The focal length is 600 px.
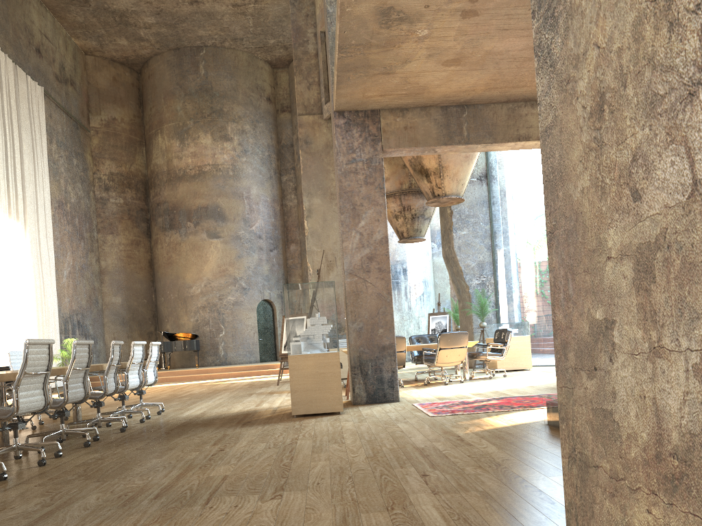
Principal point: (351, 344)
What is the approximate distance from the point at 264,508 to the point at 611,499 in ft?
7.40

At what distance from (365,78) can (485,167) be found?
8.22 metres

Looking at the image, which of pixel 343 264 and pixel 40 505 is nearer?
pixel 40 505

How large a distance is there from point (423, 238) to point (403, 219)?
0.81 metres

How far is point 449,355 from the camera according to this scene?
1014cm

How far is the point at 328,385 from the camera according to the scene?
6.95 m

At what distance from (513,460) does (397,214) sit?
45.5ft

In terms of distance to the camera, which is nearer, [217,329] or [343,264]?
[343,264]

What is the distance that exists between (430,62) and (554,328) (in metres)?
6.20

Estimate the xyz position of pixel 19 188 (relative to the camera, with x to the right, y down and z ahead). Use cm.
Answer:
(-850, -400, 1545)

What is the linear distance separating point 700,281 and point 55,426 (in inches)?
327

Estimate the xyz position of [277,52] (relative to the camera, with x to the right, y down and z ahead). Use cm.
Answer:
(-268, -1063, 2191)

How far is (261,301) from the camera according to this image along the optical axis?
2195cm

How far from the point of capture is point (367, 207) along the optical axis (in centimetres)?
789

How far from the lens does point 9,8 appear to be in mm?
15859

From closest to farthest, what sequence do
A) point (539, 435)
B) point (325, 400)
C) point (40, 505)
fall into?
1. point (40, 505)
2. point (539, 435)
3. point (325, 400)

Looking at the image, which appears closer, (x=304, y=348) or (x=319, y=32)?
(x=319, y=32)

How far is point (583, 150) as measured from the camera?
1.11 meters

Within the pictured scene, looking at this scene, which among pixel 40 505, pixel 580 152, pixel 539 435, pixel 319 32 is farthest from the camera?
pixel 319 32

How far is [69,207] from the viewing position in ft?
62.0

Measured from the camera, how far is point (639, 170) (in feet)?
3.03

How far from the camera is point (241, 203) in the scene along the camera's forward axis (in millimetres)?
21405

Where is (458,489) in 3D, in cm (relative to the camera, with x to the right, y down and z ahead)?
(57, 77, 320)
